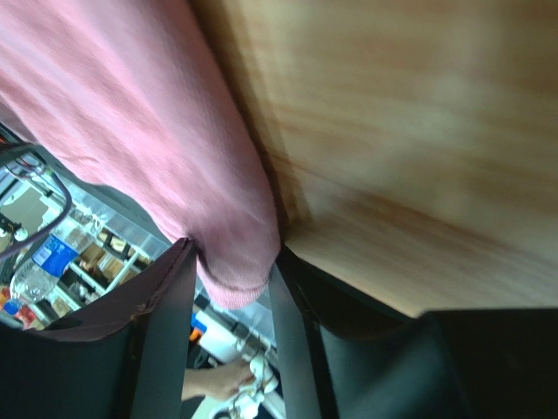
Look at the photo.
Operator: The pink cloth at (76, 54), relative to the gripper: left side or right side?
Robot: Left, that's it.
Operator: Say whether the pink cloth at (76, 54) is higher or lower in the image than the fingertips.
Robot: The pink cloth at (76, 54) is higher in the image.
